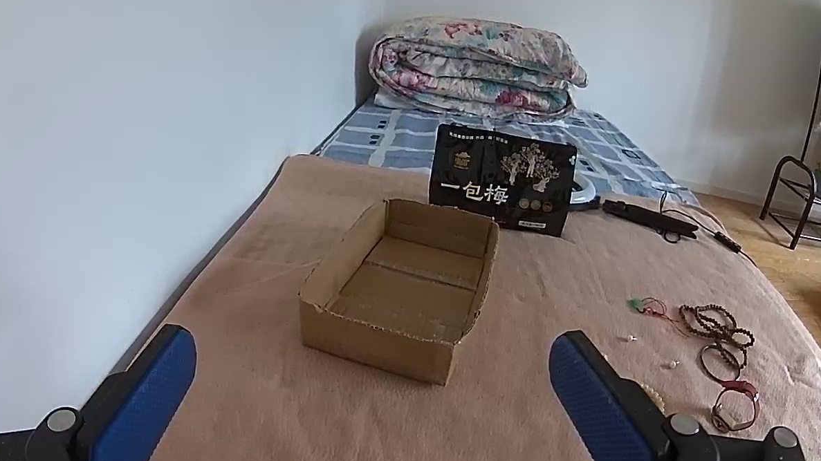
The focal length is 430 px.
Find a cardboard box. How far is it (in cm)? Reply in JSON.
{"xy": [395, 296], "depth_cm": 50.8}
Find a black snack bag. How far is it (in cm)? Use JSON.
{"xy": [514, 180], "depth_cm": 66.6}
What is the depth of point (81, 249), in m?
0.338
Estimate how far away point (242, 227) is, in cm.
63.6
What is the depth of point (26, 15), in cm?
22.3
